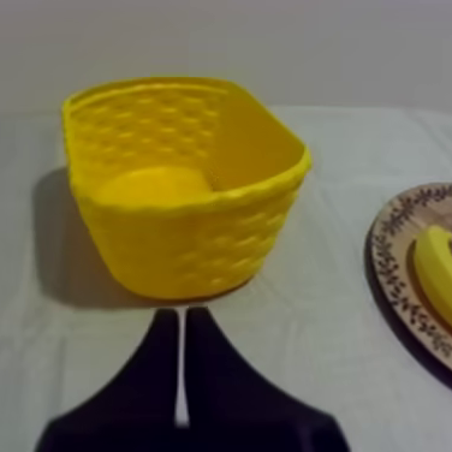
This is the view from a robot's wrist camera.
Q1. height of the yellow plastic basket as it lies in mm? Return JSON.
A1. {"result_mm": 113}

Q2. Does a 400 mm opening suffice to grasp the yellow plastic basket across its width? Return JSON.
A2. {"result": true}

